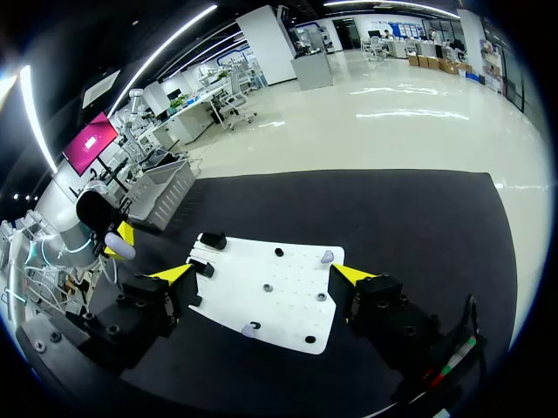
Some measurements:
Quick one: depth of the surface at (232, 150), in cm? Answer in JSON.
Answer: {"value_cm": 247.4}
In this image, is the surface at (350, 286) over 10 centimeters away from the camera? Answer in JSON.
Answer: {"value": false}
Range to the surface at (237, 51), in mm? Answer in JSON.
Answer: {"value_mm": 4412}
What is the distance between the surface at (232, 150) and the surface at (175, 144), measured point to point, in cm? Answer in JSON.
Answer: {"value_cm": 267.7}
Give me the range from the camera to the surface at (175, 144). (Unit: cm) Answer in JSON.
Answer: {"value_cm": 418.5}
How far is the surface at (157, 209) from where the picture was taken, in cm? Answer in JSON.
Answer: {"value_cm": 44.7}
